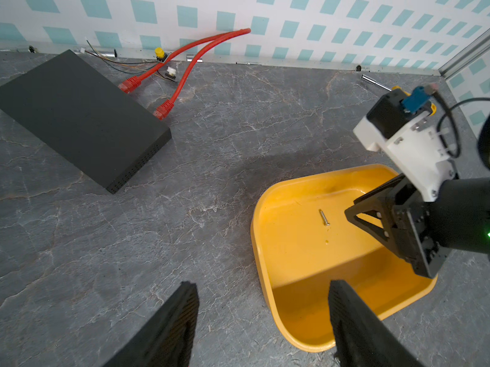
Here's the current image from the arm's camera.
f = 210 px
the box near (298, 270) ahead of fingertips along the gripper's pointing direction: 13.2cm
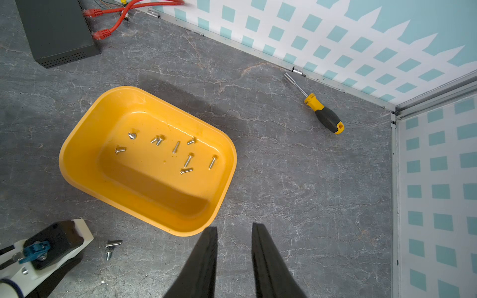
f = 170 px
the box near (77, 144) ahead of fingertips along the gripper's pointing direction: 17.0cm
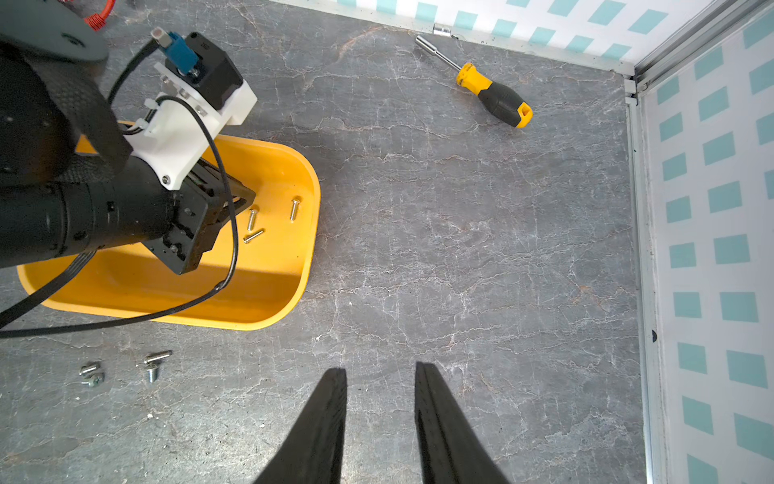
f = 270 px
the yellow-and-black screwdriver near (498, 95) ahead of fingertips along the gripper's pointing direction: 32.9cm
